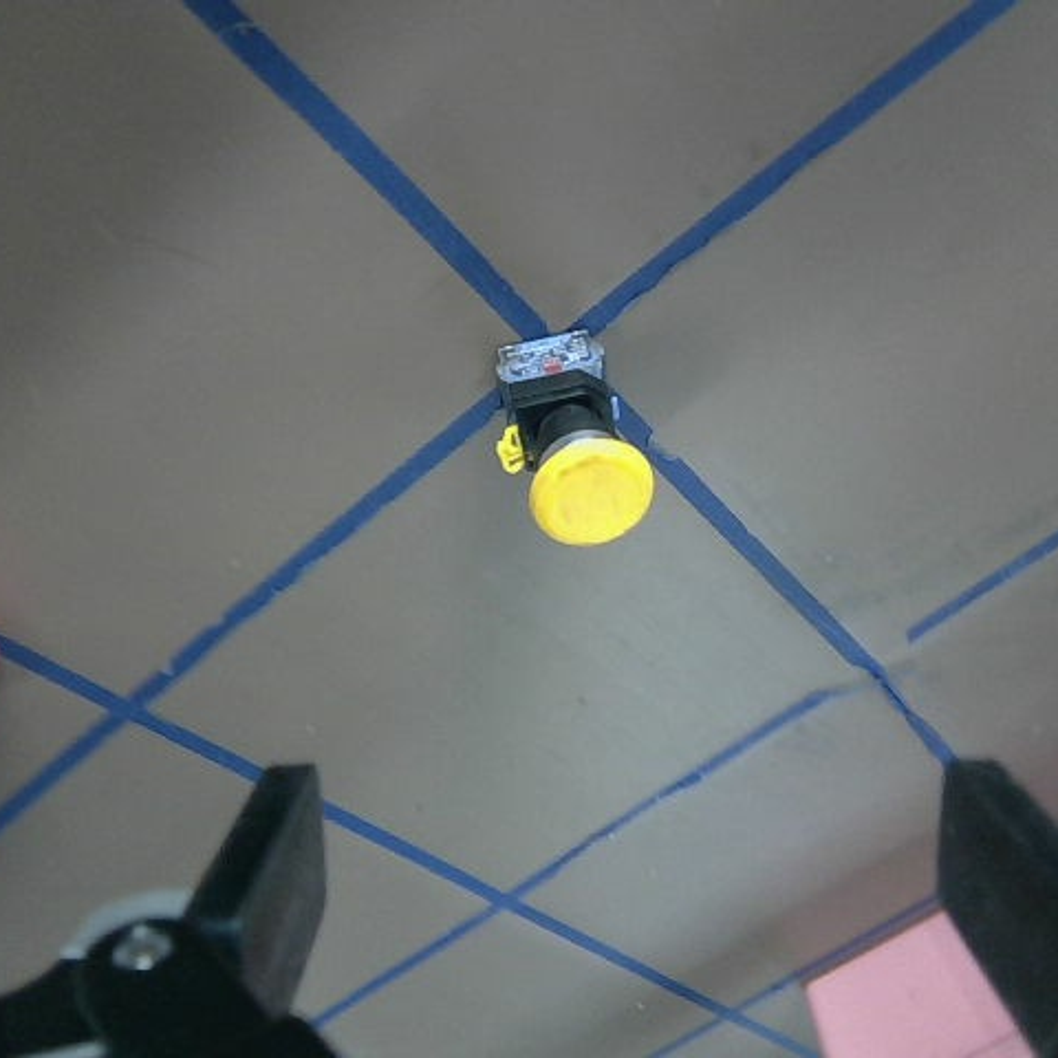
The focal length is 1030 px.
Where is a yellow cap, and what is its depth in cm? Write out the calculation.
Pixel: (591, 490)
Endpoints: (532, 491), (653, 491)
Apparent size = 653 - 532 = 121 px
Physical size ≈ 3.6 cm
Distance = focal length · physical size / apparent size = 1030 · 3.6 / 121 = 30.6 cm
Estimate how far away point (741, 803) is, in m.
0.552
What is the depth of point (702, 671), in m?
0.478
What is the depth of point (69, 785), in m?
0.452
